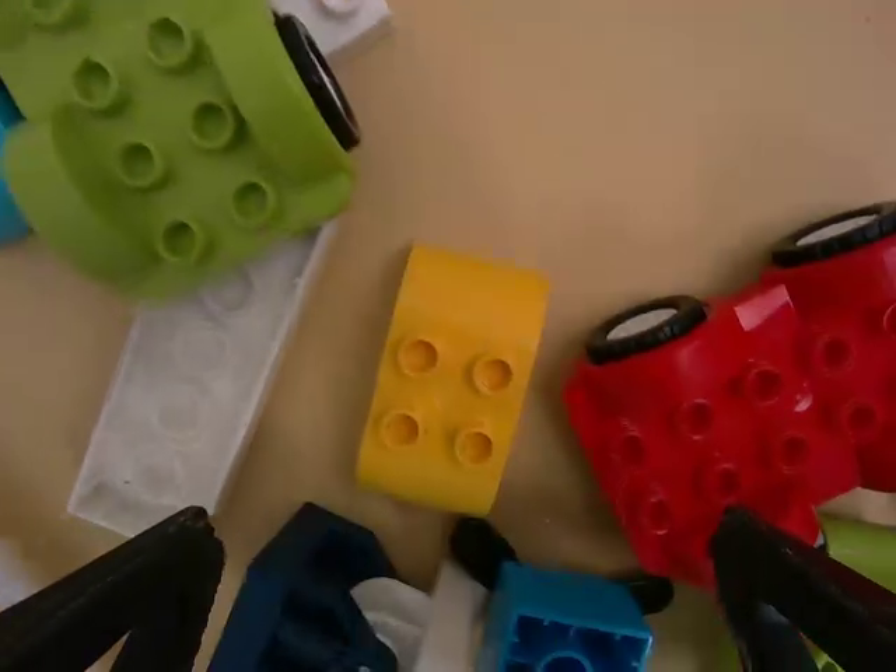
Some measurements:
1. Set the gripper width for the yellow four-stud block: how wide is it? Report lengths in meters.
0.032 m, roughly.
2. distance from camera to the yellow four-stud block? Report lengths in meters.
0.118 m or so.
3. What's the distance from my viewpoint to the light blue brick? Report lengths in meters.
Its depth is about 0.113 m.
